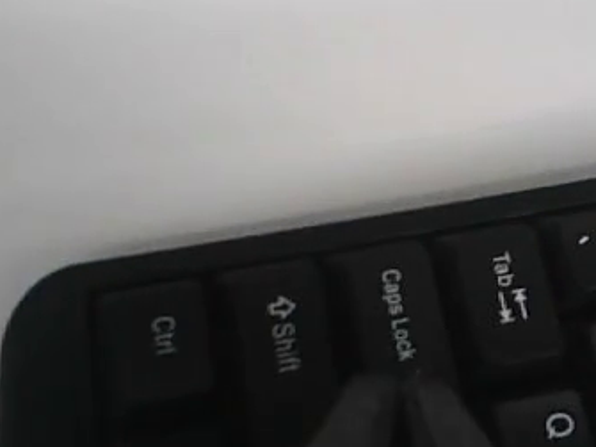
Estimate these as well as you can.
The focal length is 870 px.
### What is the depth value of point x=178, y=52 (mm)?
186 mm

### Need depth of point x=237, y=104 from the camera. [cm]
18.2 cm

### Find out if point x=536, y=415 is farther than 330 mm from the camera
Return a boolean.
false

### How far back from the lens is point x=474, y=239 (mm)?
148 mm

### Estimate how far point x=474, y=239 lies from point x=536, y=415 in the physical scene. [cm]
3.1 cm

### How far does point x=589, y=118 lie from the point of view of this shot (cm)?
18.4 cm

